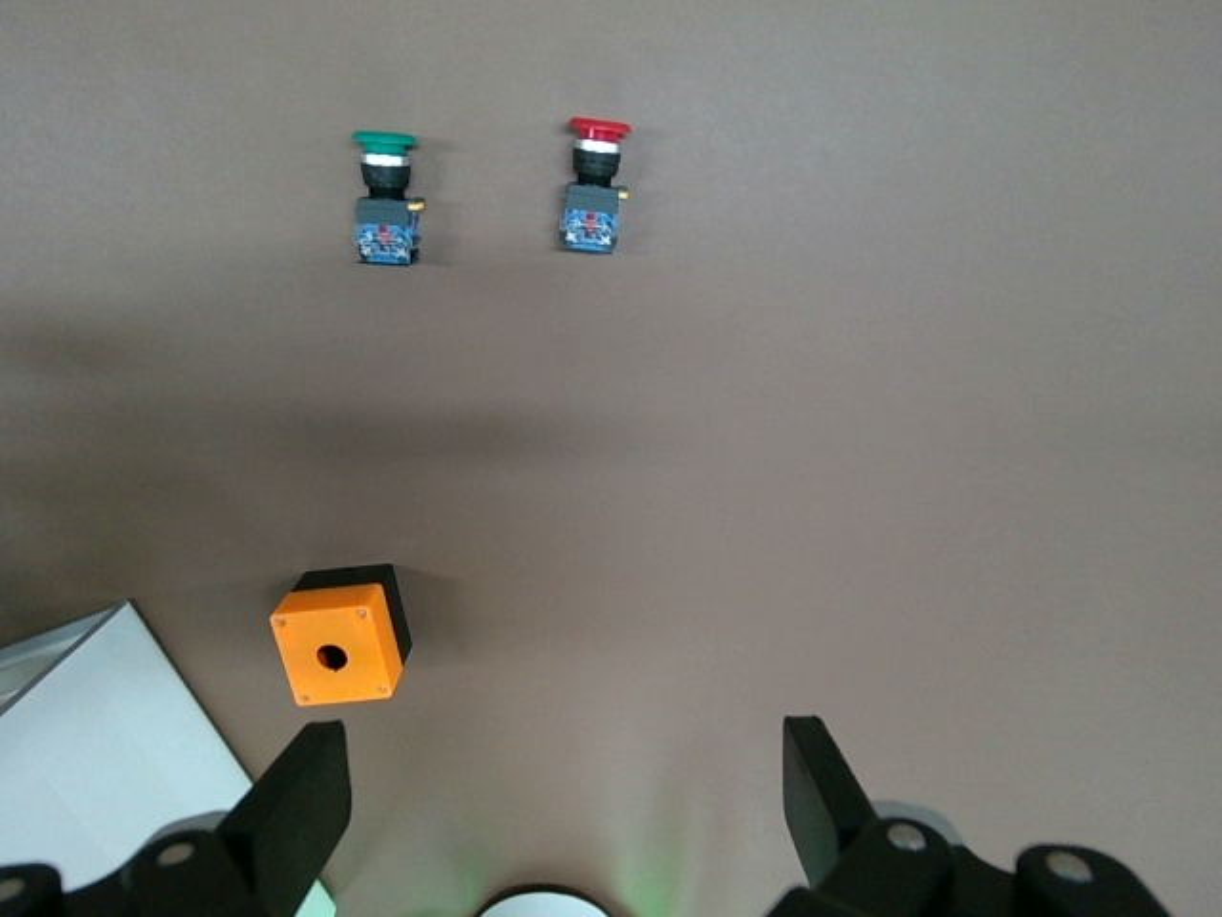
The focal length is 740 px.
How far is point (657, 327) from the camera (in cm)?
51.0
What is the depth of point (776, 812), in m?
0.663
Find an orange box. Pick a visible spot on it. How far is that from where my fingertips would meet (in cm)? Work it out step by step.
Where the fingertips would meet: at (567, 730), depth: about 16.4 cm
Orange box: at (340, 635), depth: about 52.1 cm
Ahead = object depth - fingertip depth = 52.1 - 16.4 = 35.7 cm
Right of the fingertips: about -18.4 cm
Down from the fingertips: about 6.3 cm
Distance = sqrt(ahead^2 + right^2 + down^2) = sqrt(35.7^2 + (-18.4)^2 + 6.3^2) = 40.7 cm
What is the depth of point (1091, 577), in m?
0.580
